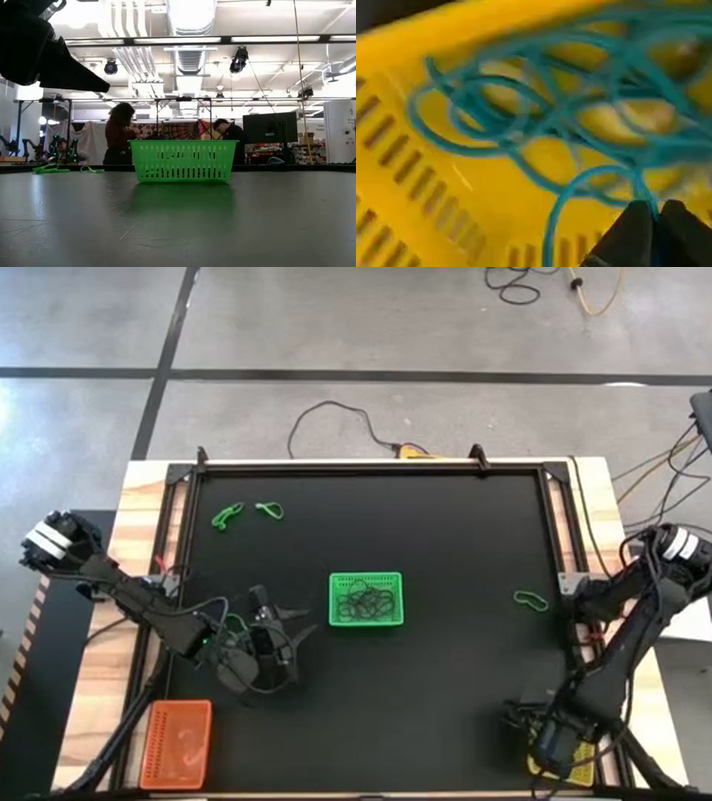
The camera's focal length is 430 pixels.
Query: What distance is pixel (402,118) from the camera at?
Result: 5.7 inches
Query: Depth of pixel (516,89) from the viewer?
Result: 5.0 inches
Query: distance camera pixel (435,173)
Result: 6.1 inches
Query: Which is further into the scene, pixel (634,209) or pixel (703,209)?
Result: Pixel (703,209)
Query: Find the distance between pixel (445,208) and the camera.
Result: 6.2 inches
